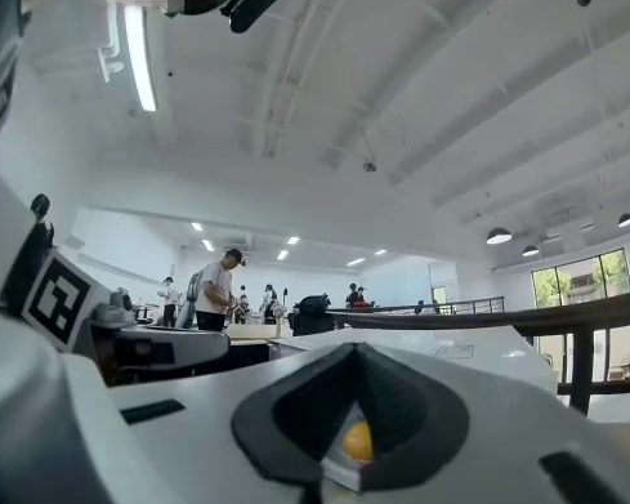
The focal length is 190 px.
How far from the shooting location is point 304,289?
20.509ft

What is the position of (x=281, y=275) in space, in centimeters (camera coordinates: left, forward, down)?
(110.1, 640.0, 75.3)

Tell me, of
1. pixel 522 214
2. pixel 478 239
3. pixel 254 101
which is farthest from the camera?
pixel 478 239

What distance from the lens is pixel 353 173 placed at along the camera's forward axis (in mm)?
3722

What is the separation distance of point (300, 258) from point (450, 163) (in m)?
4.933

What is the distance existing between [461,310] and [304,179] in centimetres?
532.0

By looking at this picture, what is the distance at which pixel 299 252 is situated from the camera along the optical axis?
6.192 meters

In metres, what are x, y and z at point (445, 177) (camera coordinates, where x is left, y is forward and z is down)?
(-2.795, 3.469, -1.675)

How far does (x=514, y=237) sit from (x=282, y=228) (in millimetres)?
7084

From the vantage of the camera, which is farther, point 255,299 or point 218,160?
point 255,299

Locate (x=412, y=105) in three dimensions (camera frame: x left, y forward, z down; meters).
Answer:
(-1.332, 2.172, -2.172)

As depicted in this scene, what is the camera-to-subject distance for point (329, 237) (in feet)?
11.227

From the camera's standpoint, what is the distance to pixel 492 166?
2.791 meters

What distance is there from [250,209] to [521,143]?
5.018 meters

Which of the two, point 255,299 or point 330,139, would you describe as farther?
point 255,299

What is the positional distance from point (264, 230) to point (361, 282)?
4046mm

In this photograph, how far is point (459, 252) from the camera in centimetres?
436.4

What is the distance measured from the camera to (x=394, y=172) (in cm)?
363.9

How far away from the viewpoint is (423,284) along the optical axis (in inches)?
198.15

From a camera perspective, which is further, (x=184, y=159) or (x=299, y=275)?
(x=299, y=275)

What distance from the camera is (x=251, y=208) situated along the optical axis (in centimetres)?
308.4

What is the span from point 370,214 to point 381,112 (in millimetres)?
1971

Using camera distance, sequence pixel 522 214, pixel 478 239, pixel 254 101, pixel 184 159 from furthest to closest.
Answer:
pixel 478 239
pixel 522 214
pixel 184 159
pixel 254 101
